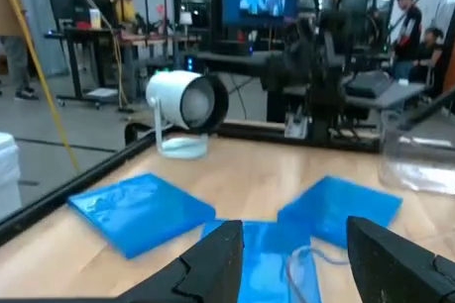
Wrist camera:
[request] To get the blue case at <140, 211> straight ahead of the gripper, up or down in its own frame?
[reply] down
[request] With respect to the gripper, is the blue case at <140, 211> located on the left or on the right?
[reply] left
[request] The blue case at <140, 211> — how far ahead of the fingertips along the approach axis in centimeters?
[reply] 30.2 cm
